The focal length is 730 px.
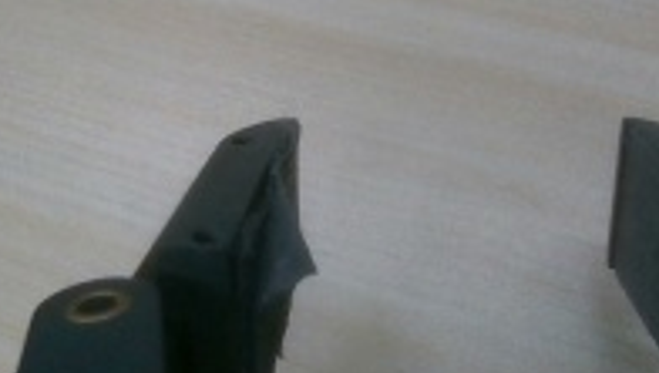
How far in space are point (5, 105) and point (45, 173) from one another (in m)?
0.022

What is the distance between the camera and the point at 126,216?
0.152 metres

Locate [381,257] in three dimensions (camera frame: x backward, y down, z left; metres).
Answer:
(-0.137, 0.013, -0.010)

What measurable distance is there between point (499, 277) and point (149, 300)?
79 millimetres

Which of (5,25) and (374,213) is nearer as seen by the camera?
(374,213)

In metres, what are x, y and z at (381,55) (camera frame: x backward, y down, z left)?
(-0.153, -0.028, -0.011)

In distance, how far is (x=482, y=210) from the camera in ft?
0.445

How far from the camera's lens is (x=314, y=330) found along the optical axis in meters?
0.134

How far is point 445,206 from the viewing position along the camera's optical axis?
13.8 centimetres

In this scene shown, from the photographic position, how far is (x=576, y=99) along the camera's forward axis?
0.459ft

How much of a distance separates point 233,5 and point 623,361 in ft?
0.363

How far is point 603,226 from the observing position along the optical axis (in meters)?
0.130

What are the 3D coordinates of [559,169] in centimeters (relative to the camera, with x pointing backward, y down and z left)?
(-13.5, -0.3, -4.4)

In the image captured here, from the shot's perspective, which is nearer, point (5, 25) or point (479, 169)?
point (479, 169)

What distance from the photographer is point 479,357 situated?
0.126 m

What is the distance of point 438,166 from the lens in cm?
14.1

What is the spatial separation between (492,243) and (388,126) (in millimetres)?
32

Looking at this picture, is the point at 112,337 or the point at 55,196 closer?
the point at 112,337

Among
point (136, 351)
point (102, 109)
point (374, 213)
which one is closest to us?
point (136, 351)

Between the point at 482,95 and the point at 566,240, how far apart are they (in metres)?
0.034

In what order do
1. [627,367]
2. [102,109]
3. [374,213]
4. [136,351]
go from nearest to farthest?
[136,351] → [627,367] → [374,213] → [102,109]

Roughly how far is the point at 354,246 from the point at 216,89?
4.8 centimetres

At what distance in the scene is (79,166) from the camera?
0.521 feet
